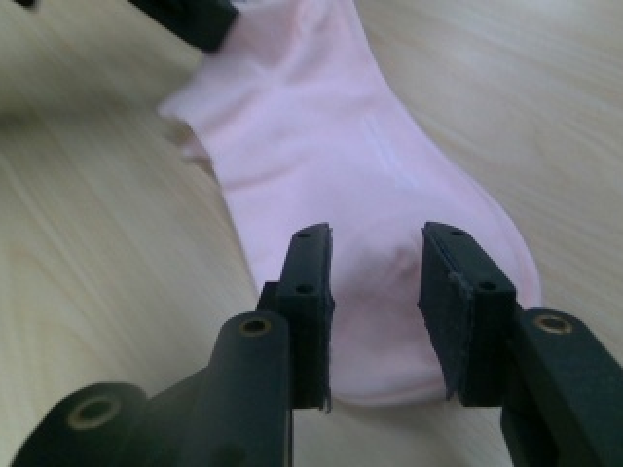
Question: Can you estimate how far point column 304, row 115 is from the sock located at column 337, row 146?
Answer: about 24 mm

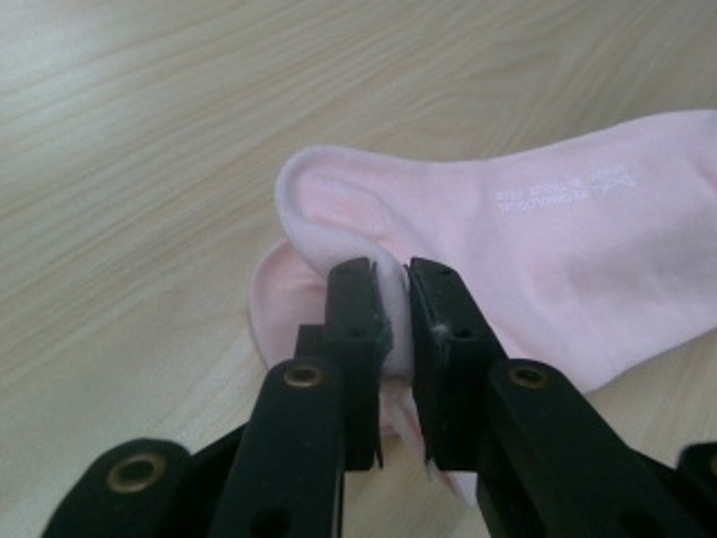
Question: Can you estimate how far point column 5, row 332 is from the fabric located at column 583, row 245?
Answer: about 180 mm

